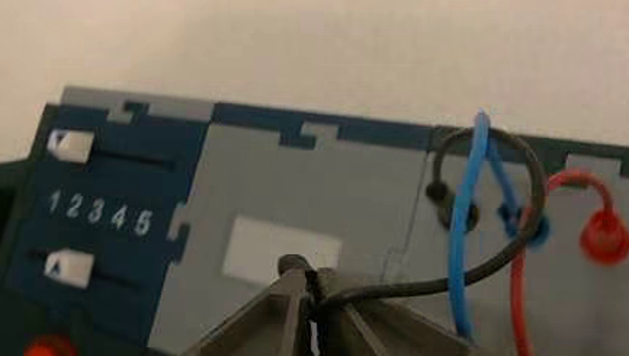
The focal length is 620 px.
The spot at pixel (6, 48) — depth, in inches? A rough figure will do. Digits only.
19
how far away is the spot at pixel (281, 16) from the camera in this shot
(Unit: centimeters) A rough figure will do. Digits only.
38
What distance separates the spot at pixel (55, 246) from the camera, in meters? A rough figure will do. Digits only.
0.29
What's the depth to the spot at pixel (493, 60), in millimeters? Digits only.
319
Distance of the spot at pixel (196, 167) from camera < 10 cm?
no
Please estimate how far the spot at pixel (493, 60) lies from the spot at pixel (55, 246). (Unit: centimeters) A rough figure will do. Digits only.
24
